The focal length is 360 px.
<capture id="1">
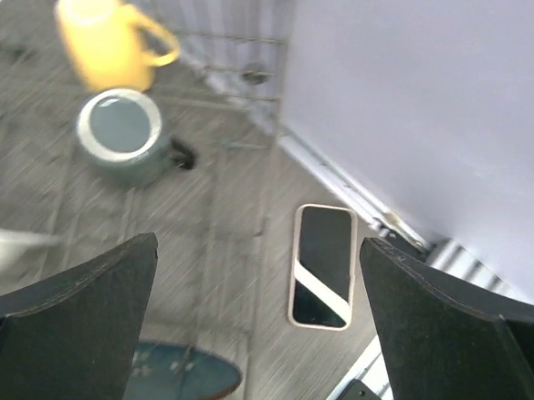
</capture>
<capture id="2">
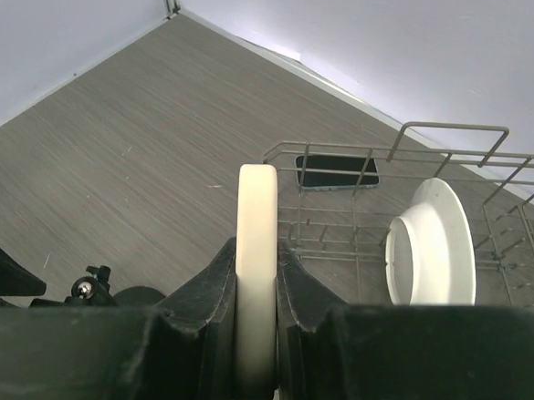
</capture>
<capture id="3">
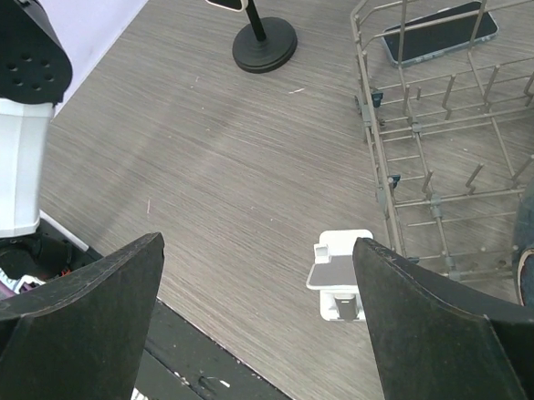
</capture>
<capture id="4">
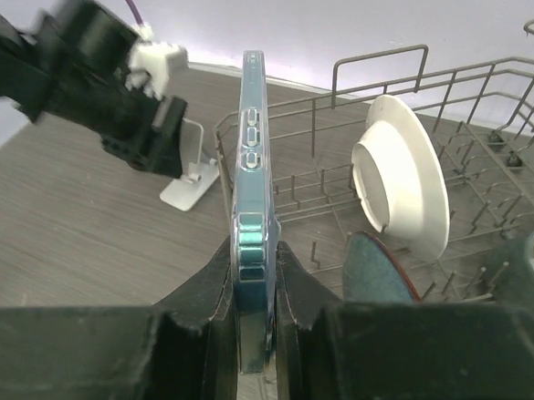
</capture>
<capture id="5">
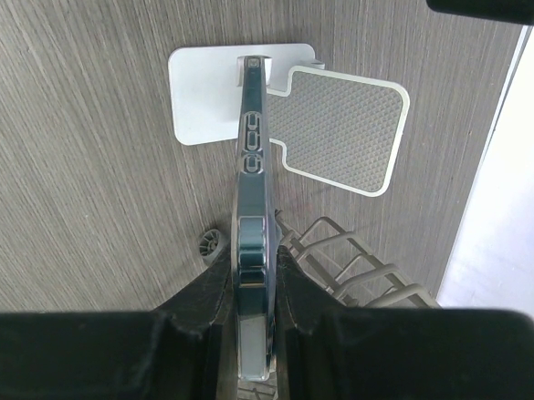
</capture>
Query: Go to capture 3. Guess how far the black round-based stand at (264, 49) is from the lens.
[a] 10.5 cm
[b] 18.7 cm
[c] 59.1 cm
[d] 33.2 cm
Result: c
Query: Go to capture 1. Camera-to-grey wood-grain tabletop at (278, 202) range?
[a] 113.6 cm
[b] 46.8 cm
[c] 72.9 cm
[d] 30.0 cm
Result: b
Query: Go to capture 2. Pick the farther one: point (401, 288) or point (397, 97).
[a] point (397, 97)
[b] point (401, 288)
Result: a
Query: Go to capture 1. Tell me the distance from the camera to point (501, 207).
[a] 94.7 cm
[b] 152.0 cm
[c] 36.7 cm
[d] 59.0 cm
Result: c
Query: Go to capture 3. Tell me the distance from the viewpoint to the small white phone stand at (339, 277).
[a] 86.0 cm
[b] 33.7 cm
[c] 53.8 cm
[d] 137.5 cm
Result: b
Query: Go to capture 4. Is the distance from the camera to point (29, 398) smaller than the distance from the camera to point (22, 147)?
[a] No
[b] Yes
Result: b
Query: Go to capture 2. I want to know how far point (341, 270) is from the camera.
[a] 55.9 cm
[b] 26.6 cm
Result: a
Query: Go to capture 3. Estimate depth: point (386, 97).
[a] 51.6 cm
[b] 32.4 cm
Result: a
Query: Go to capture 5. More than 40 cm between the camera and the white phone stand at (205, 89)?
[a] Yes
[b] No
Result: b
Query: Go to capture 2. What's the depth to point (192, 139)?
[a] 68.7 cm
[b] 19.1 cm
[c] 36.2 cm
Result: a
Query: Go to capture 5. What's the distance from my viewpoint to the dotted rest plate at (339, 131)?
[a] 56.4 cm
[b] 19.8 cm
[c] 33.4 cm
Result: b
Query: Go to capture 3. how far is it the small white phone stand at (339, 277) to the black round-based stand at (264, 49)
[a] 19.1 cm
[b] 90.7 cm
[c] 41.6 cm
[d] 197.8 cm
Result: c
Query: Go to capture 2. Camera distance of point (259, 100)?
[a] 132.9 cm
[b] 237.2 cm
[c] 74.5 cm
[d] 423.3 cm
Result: c
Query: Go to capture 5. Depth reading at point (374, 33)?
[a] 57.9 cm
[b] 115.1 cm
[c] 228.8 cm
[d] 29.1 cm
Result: d
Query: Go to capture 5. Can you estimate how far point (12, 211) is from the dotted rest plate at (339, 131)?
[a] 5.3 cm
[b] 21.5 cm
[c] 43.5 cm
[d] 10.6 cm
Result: b
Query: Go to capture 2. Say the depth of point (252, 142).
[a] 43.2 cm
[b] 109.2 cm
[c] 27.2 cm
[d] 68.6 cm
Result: d
